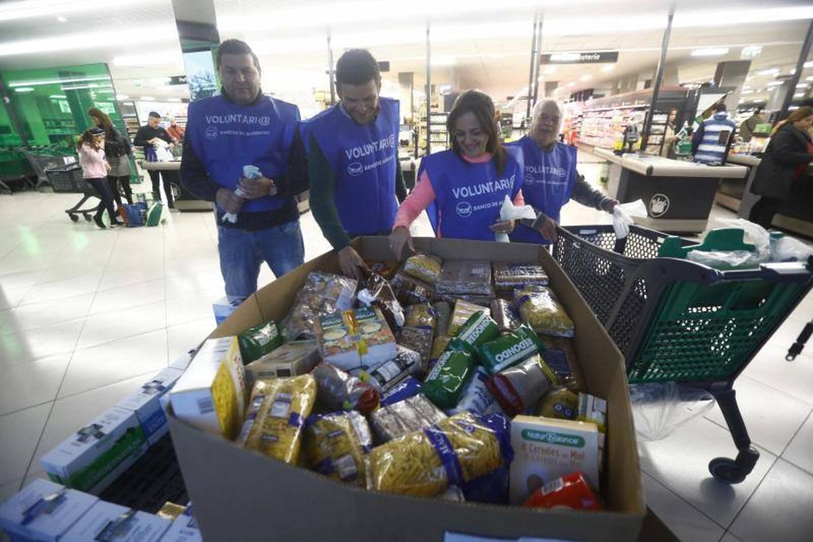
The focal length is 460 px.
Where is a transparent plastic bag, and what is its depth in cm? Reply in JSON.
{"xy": [666, 408], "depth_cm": 139.9}
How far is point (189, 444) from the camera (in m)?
0.707
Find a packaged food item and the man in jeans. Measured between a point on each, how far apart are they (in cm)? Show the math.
Packaged food item: pixel (442, 455), depth ≈ 78.2 cm
Man in jeans: pixel (224, 161), depth ≈ 186.3 cm
Difference across the image ≈ 110.2 cm
Depth difference = 186.3 - 78.2 = 108.1 cm
Distance = √(difference across the image² + depth difference²) = √(110.2² + 108.1²) = 154.4 cm
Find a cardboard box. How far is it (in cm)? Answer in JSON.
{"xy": [97, 451], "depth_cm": 122.9}
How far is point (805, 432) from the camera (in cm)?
200.7
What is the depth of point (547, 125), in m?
2.001
